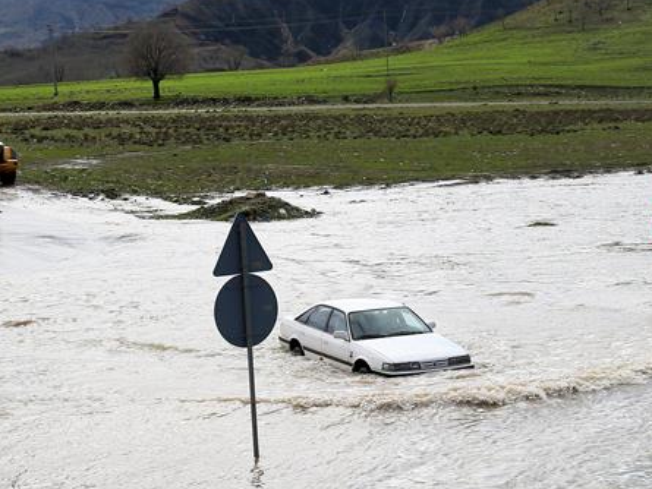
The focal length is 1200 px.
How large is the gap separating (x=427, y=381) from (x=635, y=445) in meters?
3.69

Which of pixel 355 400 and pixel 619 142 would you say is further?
pixel 619 142

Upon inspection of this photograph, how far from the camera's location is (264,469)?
13.1 meters

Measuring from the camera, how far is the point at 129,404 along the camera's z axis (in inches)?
633

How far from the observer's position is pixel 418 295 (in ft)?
76.4

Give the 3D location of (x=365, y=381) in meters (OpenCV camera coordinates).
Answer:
(0.55, 1.92, 16.79)

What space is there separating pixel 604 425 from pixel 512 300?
824cm

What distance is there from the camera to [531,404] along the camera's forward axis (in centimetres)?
1522

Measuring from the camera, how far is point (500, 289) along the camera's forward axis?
2359cm

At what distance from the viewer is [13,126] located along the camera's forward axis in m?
79.4

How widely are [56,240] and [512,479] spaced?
72.9ft

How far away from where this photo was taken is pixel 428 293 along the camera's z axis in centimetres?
2341

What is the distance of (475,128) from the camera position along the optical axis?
218 ft

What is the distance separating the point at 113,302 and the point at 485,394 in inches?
406

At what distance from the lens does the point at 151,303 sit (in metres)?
23.4

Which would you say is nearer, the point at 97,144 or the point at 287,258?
the point at 287,258

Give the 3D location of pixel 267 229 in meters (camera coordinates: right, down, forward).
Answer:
(-1.64, -0.43, 33.57)

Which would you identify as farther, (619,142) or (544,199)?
(619,142)

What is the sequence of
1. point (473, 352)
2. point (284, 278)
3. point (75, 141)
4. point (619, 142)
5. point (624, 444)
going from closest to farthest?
1. point (624, 444)
2. point (473, 352)
3. point (284, 278)
4. point (619, 142)
5. point (75, 141)

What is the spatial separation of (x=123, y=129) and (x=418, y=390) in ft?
199

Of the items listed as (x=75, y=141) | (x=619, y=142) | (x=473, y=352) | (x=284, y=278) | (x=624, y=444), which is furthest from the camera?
(x=75, y=141)

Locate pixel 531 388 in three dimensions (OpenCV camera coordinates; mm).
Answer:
(2684, 1889, 15719)

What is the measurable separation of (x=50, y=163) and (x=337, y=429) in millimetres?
43688
